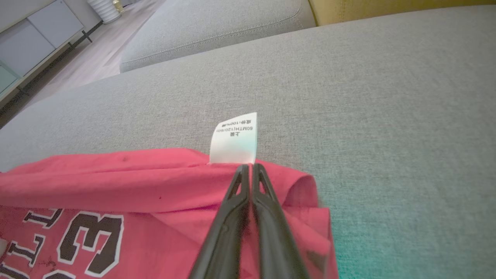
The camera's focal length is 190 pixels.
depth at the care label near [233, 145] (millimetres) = 109
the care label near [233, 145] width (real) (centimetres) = 2.6
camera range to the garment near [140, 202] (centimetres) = 12.6
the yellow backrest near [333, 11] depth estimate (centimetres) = 37.6
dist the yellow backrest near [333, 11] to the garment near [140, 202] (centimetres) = 47.6
